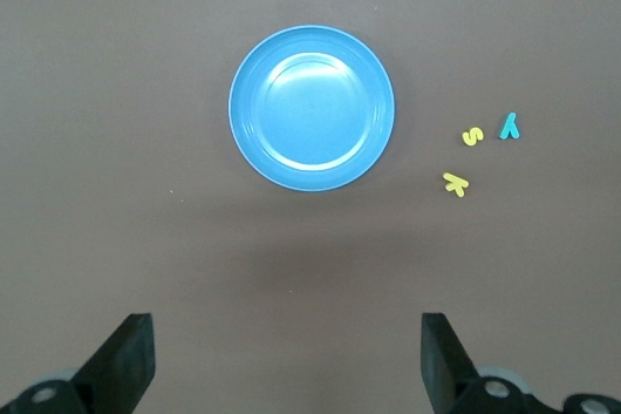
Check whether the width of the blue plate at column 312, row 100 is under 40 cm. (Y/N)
Y

